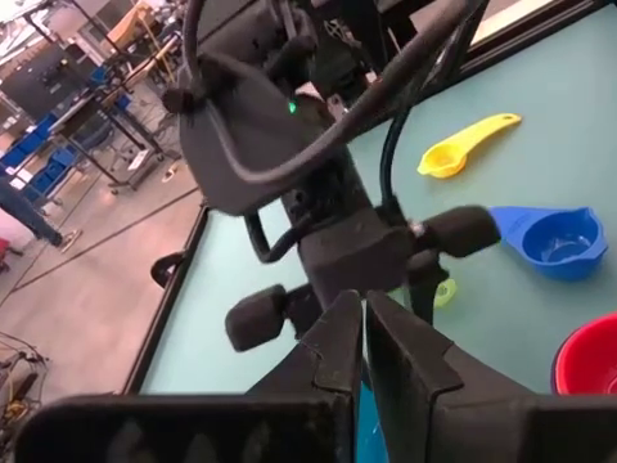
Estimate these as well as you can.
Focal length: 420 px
Is the spot at (379, 371) nearer the camera than the spot at (490, 291) is? Yes.
Is the spot at (449, 116) nearer the camera than the spot at (347, 268) is? No.
Is the spot at (552, 323) nearer the camera than the spot at (271, 281) is? Yes.
Can you estimate how far the spot at (379, 371) is from the spot at (552, 323) (m)? 0.284 m.
How far is the spot at (271, 281) to the spot at (449, 116) (m)? 0.335 m.
Would you say the spot at (498, 134) lies more than 0.21 m from where the camera is? Yes.
